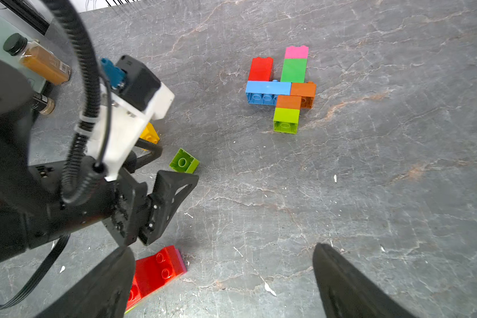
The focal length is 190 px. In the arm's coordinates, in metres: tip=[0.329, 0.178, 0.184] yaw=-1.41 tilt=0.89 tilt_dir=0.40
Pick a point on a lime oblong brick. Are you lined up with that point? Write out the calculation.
Lime oblong brick: pixel (287, 116)
Spot straight below the gripper: (262, 240)
Gap right in the image ≈ 0.046 m
Gap up in the image ≈ 0.142 m
Image right, in the arm's axes = (cos(yaw), sin(yaw)) = (cos(-1.41), sin(-1.41)) = (0.160, -0.987)
Image up, in the arm's axes = (-sin(yaw), cos(yaw)) = (0.987, 0.160)
Move = gap right × image right + gap up × image up = 0.046 × (0.160, -0.987) + 0.142 × (0.987, 0.160) = (0.148, -0.023) m
Goal = tip + move = (0.329, 0.178) + (0.148, -0.023) = (0.477, 0.155) m
Length of the move = √(0.148² + (-0.023)²) = 0.150 m
Lined up (within 0.02 m)? 0.150 ≥ 0.02, so no
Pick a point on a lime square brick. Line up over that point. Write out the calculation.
Lime square brick: pixel (184, 164)
Spot straight below the gripper: (262, 240)
Gap right in the image ≈ -0.113 m
Gap up in the image ≈ 0.100 m
Image right, in the arm's axes = (cos(yaw), sin(yaw)) = (cos(-1.41), sin(-1.41)) = (0.160, -0.987)
Image up, in the arm's axes = (-sin(yaw), cos(yaw)) = (0.987, 0.160)
Move = gap right × image right + gap up × image up = -0.113 × (0.160, -0.987) + 0.100 × (0.987, 0.160) = (0.081, 0.128) m
Goal = tip + move = (0.329, 0.178) + (0.081, 0.128) = (0.410, 0.306) m
Length of the move = √(0.081² + 0.128²) = 0.151 m
Already lined up (within 0.02 m)? 0.151 ≥ 0.02, so no
